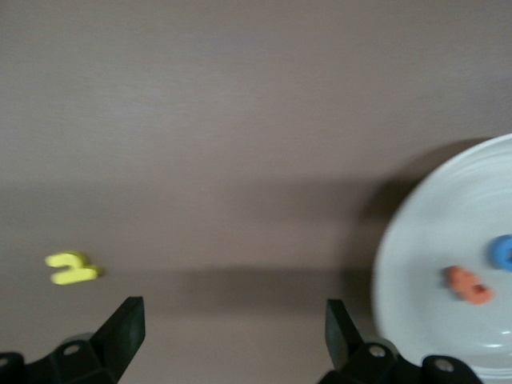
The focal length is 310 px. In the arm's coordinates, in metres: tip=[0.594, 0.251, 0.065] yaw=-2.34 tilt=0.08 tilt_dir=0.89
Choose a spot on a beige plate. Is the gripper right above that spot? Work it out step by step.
Beige plate: pixel (416, 239)
Spot straight below the gripper: (249, 261)
Gap right in the image: about 0.118 m
Gap up in the image: about 0.019 m
Image right, in the arm's axes = (cos(yaw), sin(yaw)) = (cos(-2.34), sin(-2.34)) = (-0.696, -0.718)
Image up, in the arm's axes = (-sin(yaw), cos(yaw)) = (0.718, -0.696)
Move = gap right * image right + gap up * image up = 0.118 * (-0.696, -0.718) + 0.019 * (0.718, -0.696) = (-0.068, -0.098) m
Goal = tip + move = (0.594, 0.251) + (-0.068, -0.098) = (0.526, 0.153) m
Distance to move = sqrt((-0.068)^2 + (-0.098)^2) = 0.119 m
Lined up (within 0.02 m)? 0.119 >= 0.02, so no
